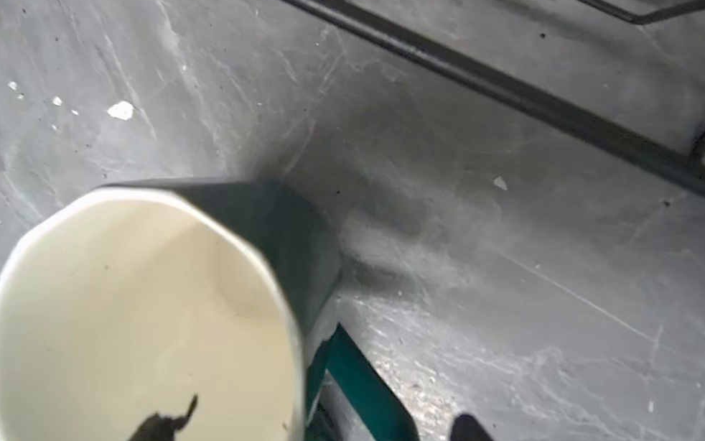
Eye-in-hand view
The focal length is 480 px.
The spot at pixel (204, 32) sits 209 millimetres from the camera.
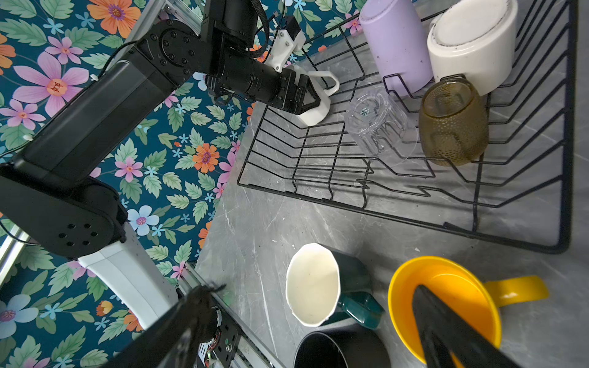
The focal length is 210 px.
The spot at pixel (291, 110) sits 385 millimetres from the camera.
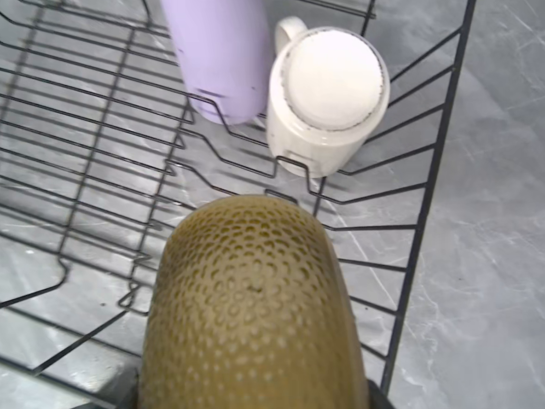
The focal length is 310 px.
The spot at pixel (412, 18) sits 346 millimetres from the camera.
